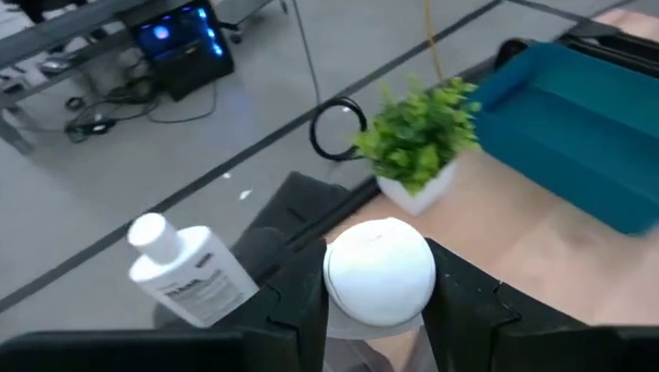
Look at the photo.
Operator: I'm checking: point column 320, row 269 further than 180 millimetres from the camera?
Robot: no
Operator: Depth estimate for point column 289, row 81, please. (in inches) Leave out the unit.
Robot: 91.2
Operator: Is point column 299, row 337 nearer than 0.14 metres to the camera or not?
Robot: yes
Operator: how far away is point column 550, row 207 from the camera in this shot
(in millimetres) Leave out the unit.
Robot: 412
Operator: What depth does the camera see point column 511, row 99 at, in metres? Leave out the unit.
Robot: 0.537
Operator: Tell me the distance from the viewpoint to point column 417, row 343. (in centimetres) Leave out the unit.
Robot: 34.0
